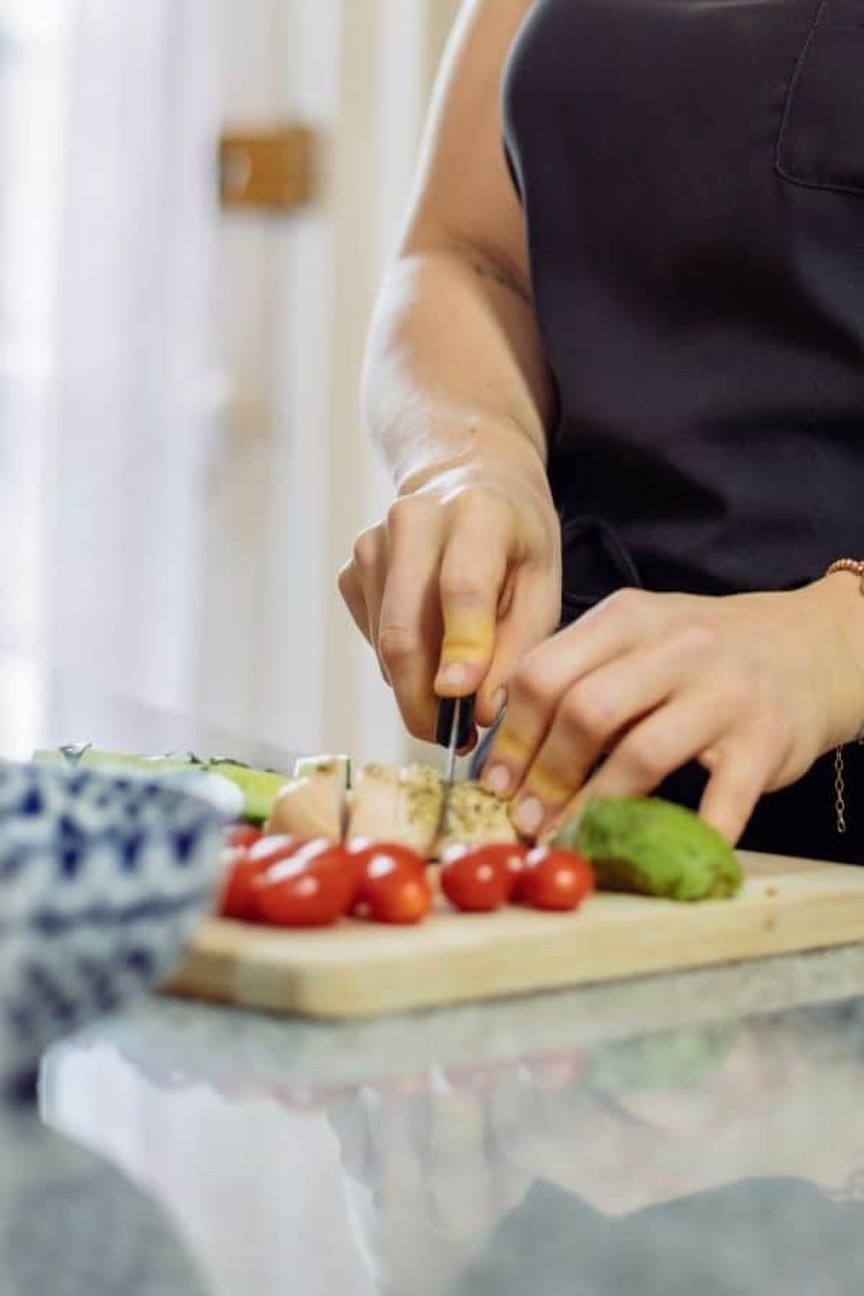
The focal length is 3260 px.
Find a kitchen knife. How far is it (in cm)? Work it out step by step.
Pixel: (454, 729)
Edge pixels: (448, 786), (458, 697)
Apparent span = √((458 − 448)² + (786 − 697)²) = 90 px
Physical span ≈ 3.9 cm
Distance from the camera = focal length × physical span ÷ apparent span = 3260 × 3.9 ÷ 90 = 141.3 cm
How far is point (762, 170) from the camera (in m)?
1.539
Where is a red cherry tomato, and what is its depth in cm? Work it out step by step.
Pixel: (307, 887)
Edge pixels: (258, 906), (354, 869)
Apparent span = √((354 − 258)² + (906 − 869)²) = 103 px
Physical span ≈ 3.6 cm
Distance from the camera = focal length × physical span ÷ apparent span = 3260 × 3.6 ÷ 103 = 113.9 cm
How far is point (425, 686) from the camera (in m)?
1.474
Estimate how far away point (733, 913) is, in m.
1.222
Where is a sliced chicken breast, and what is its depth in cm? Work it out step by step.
Pixel: (396, 805)
Edge pixels: (352, 804), (441, 807)
Apparent span = √((441 − 352)² + (807 − 804)²) = 89 px
Physical span ≈ 3.6 cm
Distance from the camera = focal length × physical span ÷ apparent span = 3260 × 3.6 ÷ 89 = 131.9 cm
